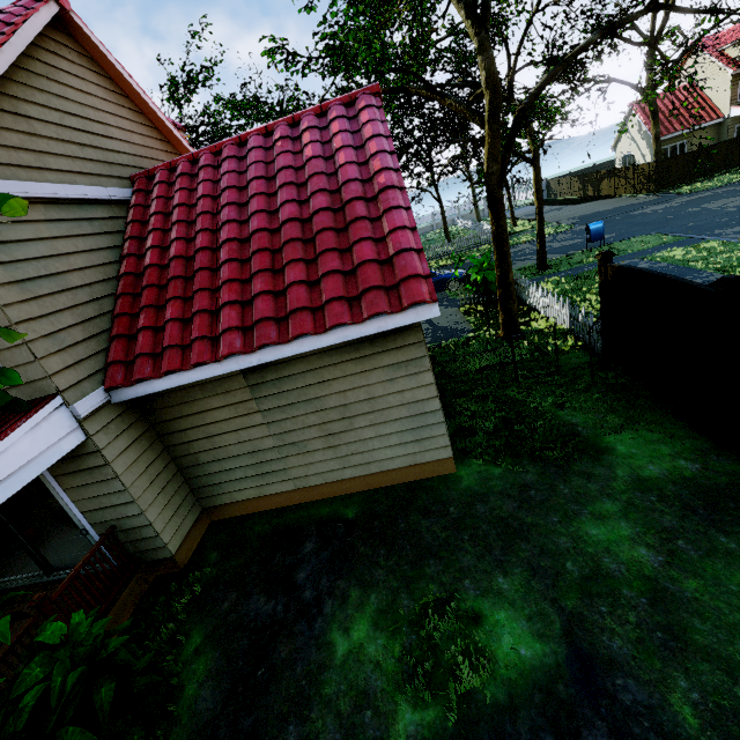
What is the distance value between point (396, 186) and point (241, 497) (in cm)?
623

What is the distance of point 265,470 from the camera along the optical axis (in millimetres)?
6863

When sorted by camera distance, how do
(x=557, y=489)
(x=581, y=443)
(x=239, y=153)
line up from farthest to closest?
1. (x=239, y=153)
2. (x=581, y=443)
3. (x=557, y=489)

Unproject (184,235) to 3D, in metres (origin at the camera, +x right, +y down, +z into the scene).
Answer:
(-3.29, -2.39, 6.55)

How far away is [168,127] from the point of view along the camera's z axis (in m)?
9.09

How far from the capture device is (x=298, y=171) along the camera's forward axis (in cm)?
655

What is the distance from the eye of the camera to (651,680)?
3.39 meters

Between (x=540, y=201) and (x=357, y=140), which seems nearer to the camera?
(x=357, y=140)

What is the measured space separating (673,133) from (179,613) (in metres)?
44.3

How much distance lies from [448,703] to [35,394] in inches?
251

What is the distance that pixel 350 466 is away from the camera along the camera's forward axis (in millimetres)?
6754

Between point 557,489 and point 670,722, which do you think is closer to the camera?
point 670,722

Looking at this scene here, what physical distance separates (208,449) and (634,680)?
6.47 meters

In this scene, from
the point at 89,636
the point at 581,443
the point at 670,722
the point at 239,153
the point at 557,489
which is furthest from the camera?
the point at 239,153

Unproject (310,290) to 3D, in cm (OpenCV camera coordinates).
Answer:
(-89, -118, 550)

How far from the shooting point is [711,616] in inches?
144

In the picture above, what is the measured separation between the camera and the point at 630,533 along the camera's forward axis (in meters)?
4.64

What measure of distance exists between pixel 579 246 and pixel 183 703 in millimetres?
23155

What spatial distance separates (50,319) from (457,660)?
682cm

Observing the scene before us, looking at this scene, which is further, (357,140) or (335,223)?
(357,140)

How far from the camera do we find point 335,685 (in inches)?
164

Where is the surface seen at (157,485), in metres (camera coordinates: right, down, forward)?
(-3.65, 1.98, 6.37)

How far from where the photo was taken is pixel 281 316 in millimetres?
5445
